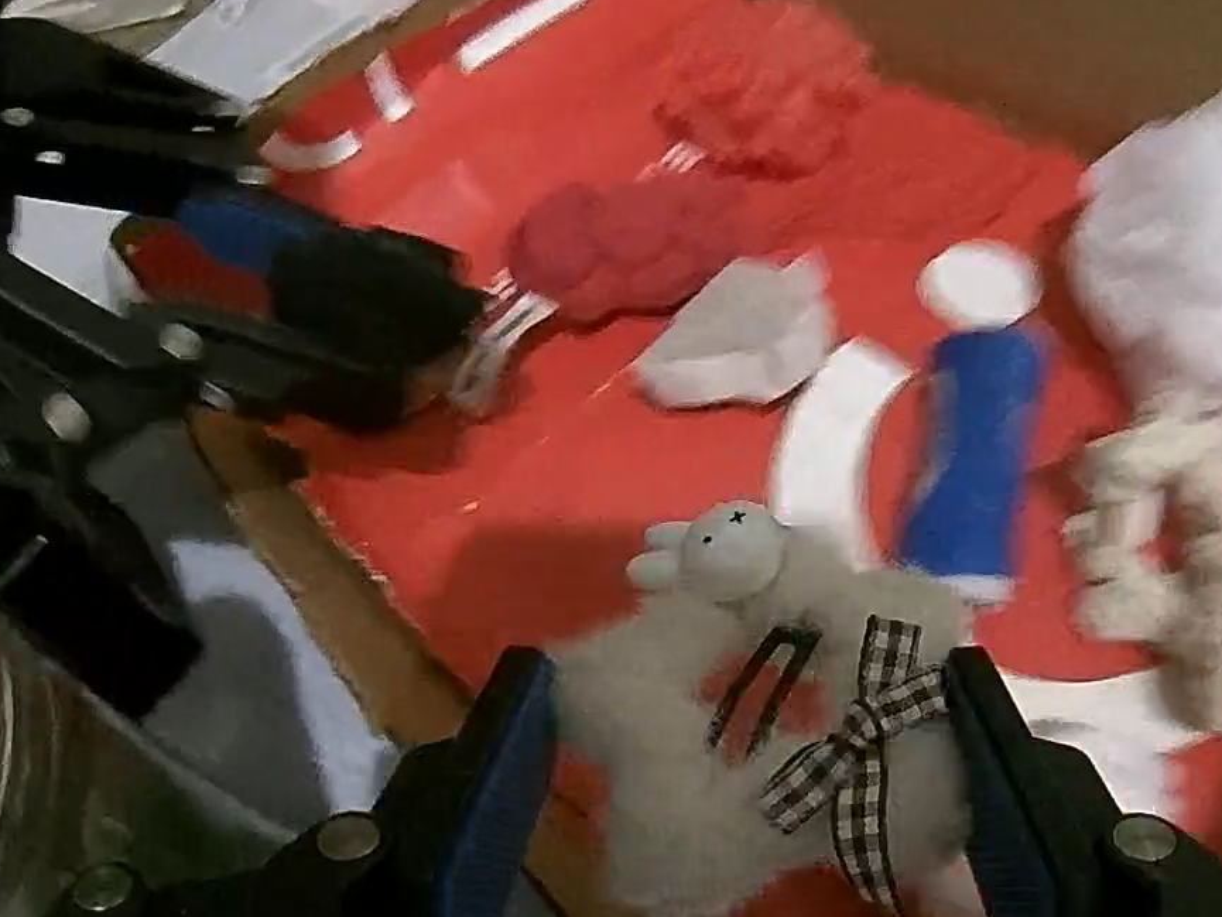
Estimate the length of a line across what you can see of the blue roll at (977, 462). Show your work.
Real span ≈ 2.3 cm
Opposite edges: (926, 455), (1026, 469)
Apparent span = sqrt((1026 - 926)^2 + (469 - 455)^2) = 101 px
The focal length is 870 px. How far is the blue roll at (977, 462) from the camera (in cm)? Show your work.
Distance from the camera = focal length * real span / apparent span = 870 * 2.3 / 101 = 19.8 cm
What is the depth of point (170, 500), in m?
0.233
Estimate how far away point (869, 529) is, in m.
0.201
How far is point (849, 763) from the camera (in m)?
0.101
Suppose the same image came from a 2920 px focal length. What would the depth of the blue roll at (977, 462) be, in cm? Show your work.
Distance from the camera = focal length * real span / apparent span = 2920 * 2.3 / 101 = 66.5 cm
